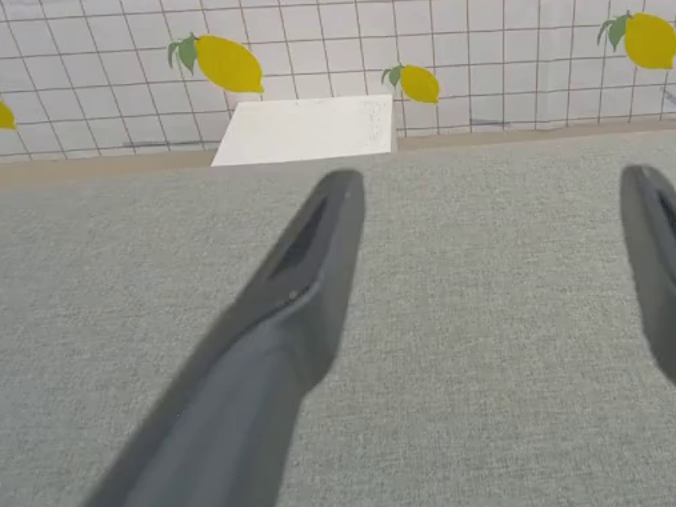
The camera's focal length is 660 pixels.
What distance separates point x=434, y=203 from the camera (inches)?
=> 14.8 inches
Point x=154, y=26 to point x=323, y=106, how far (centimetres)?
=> 24.1 centimetres
